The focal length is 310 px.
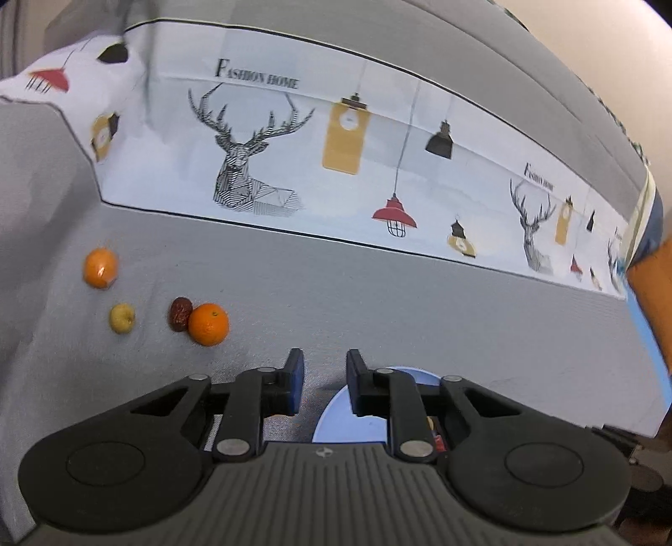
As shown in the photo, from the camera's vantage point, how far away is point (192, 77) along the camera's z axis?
351 millimetres

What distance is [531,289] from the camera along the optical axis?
53.0 centimetres

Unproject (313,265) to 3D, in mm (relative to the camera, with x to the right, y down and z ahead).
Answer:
(-17, -18, 376)

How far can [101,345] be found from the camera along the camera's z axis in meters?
0.22

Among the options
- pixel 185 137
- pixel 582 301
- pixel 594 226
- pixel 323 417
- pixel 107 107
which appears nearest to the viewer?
pixel 323 417

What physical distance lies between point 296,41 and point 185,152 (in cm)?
23.4

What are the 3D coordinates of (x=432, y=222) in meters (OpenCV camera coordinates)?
(0.179, -0.099, 0.509)

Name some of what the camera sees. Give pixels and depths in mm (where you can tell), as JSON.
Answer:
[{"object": "plate", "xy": [348, 415]}, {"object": "small yellow fruit", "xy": [122, 318], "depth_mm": 230}, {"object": "dark date", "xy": [181, 314], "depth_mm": 259}]

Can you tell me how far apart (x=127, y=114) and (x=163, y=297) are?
0.28 metres

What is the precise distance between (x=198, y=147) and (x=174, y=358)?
0.31 meters

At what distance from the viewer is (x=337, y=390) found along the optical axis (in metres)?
0.28

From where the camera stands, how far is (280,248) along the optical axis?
14.77 inches

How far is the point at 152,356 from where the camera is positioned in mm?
240

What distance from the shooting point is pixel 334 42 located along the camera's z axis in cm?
37.1

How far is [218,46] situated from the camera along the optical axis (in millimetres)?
336

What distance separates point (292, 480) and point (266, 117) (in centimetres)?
46.6

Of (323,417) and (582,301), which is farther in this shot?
(582,301)

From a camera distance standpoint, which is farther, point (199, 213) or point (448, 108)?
point (448, 108)
